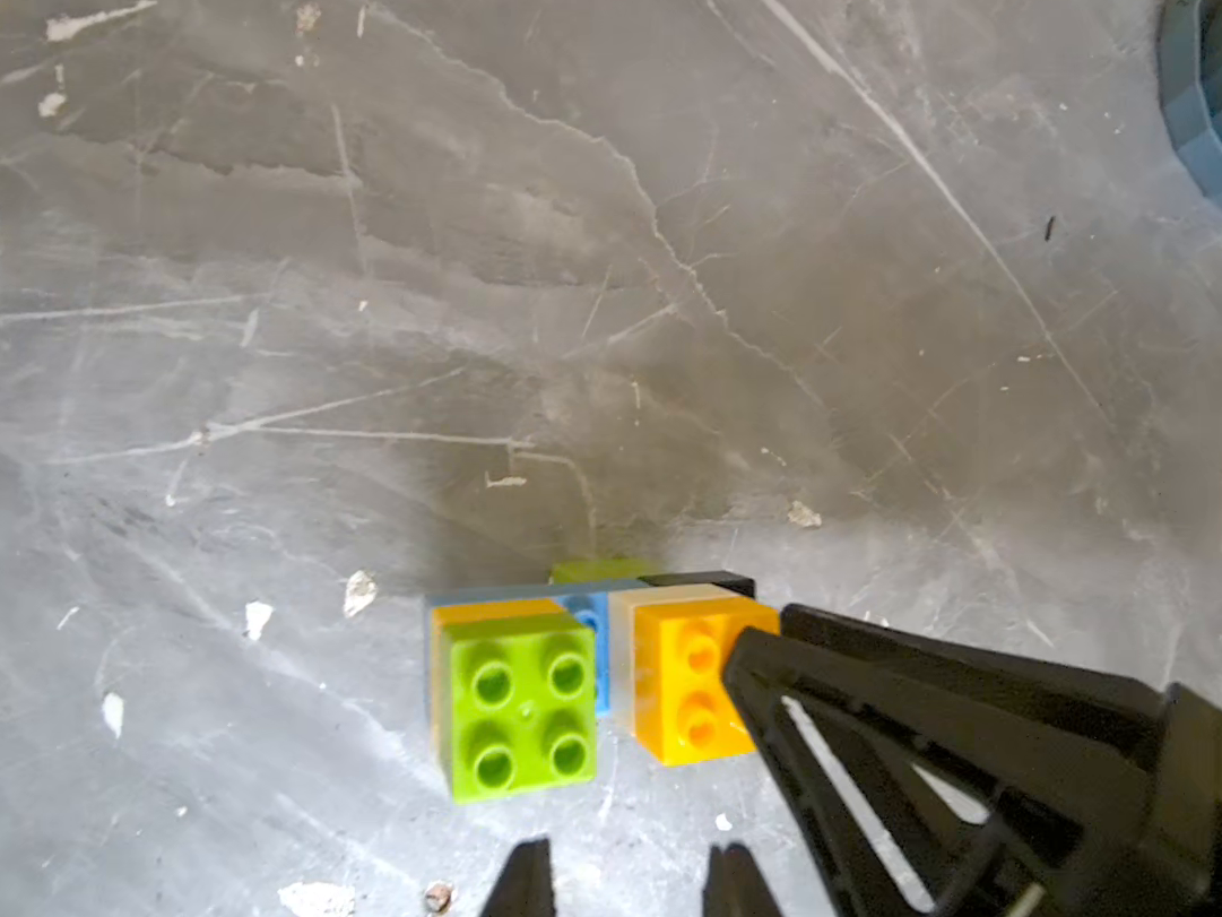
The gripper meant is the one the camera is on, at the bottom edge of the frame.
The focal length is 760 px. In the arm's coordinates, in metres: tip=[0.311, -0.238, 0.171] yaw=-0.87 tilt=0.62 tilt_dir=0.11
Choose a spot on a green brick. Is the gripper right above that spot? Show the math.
Green brick: pixel (511, 668)
Where the gripper would land: (511, 742)
Offset right in the image: about 0.001 m
Offset up in the image: about 0.014 m
Image right, in the arm's axes = (cos(yaw), sin(yaw)) = (cos(-0.87), sin(-0.87)) = (0.645, -0.764)
Image up, in the arm's axes = (-sin(yaw), cos(yaw)) = (0.764, 0.645)
Move = offset right * image right + offset up * image up = 0.001 * (0.645, -0.764) + 0.014 * (0.764, 0.645) = (0.011, 0.008) m
New position = tip + move = (0.311, -0.238) + (0.011, 0.008) = (0.322, -0.230) m
Length of the move = sqrt(0.011^2 + 0.008^2) = 0.014 m
Lined up (within 0.02 m)? 0.014 < 0.02, so yes
